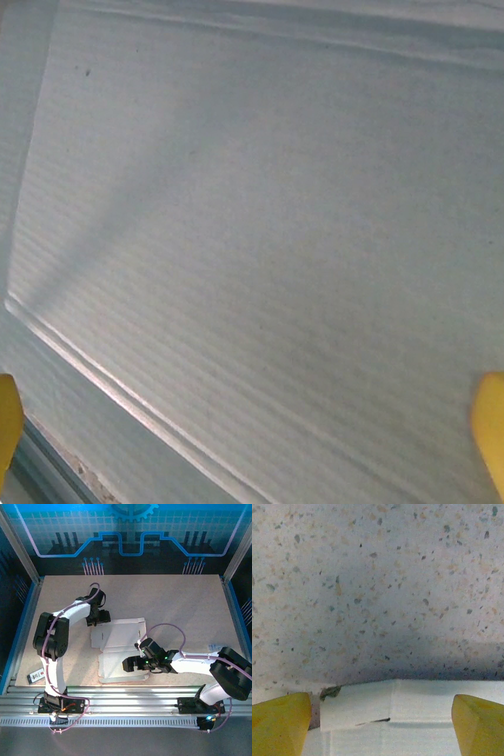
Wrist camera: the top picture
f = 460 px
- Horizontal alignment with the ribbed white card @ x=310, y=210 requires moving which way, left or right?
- Easy: right.
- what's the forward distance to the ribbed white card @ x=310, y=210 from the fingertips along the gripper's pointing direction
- 3.8 cm.
